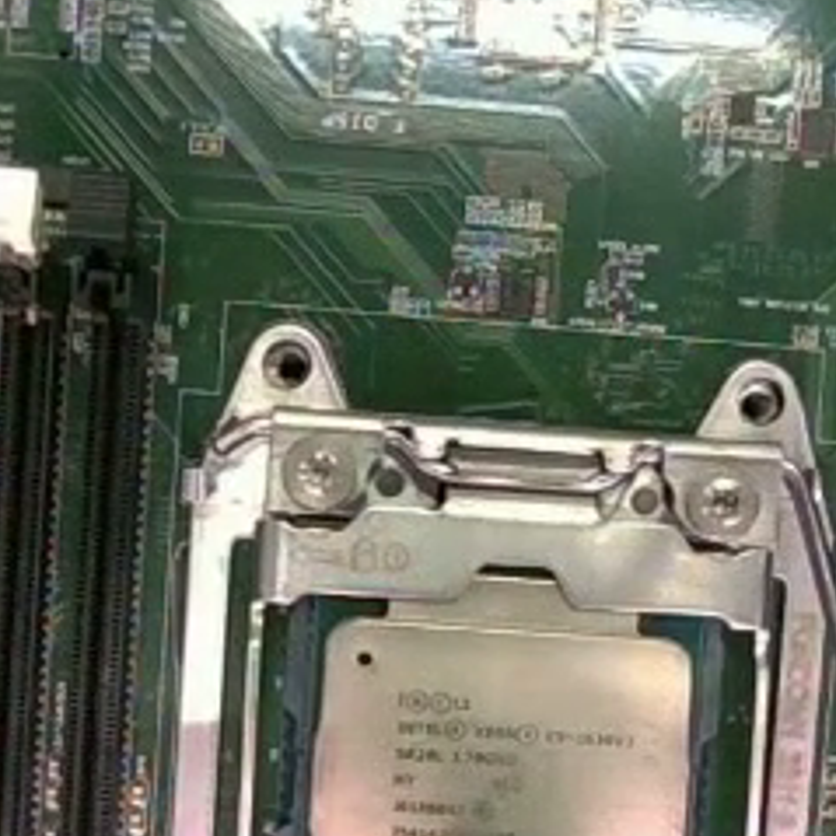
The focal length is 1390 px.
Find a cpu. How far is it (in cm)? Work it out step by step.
Location: (494, 767)
Edges: (309, 783), (690, 804)
Apparent span = √((690 − 309)² + (804 − 783)²) = 382 px
True span ≈ 4.4 cm
Distance = focal length × true span ÷ apparent span = 1390 × 4.4 ÷ 382 = 16.0 cm
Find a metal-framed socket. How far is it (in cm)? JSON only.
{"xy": [257, 767], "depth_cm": 16.4}
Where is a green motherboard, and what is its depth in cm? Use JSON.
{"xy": [494, 169], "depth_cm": 16.5}
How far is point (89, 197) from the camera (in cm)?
14.6
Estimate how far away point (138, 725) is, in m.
0.164
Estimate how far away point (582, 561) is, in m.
0.160
